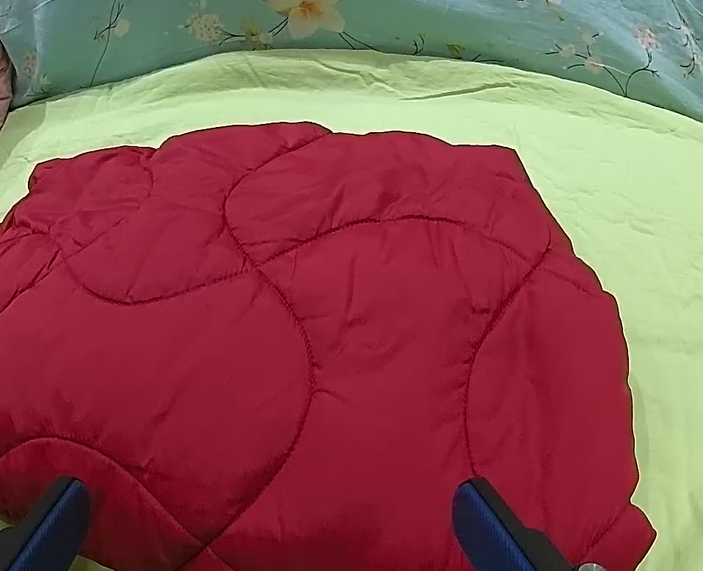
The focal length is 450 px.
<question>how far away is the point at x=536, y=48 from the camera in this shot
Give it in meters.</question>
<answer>0.536m.</answer>
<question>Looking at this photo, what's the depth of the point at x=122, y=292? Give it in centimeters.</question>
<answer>21.1cm.</answer>
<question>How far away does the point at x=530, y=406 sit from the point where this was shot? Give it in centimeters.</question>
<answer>17.5cm.</answer>
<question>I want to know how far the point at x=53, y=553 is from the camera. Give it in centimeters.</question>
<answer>7.3cm.</answer>
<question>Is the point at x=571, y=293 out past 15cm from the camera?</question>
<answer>Yep.</answer>
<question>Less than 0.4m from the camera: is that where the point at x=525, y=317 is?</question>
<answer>Yep.</answer>
